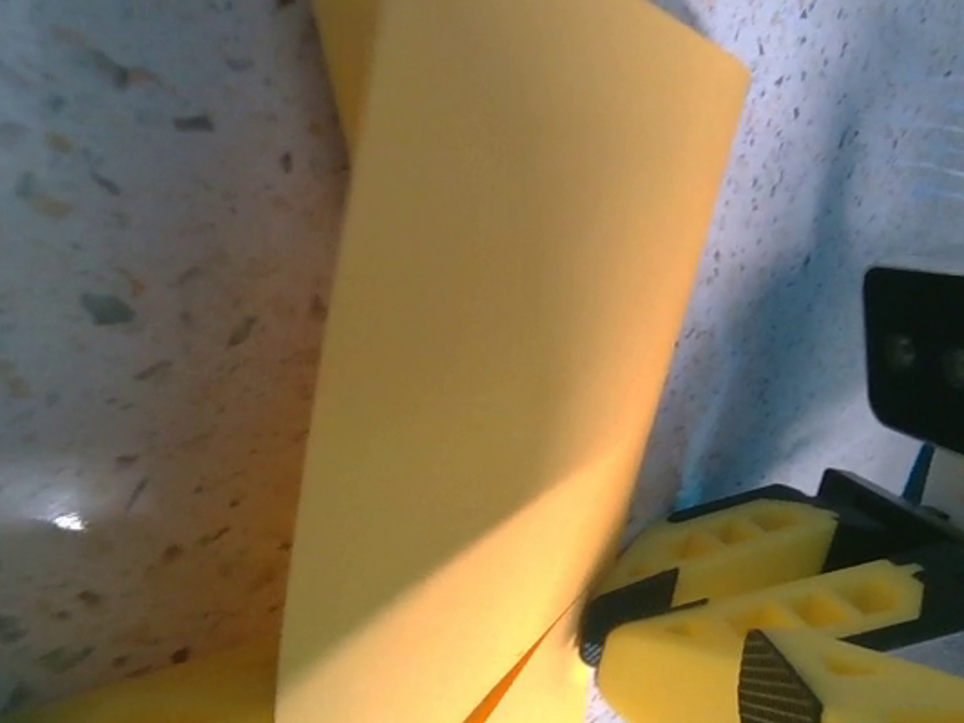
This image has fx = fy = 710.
Operator: Euclidean distance, fingertips → the paper @ <544, 140> in cm? Answer in a sentence.
Robot: The paper @ <544, 140> sits 6.5 cm from the gripper's fingertips.
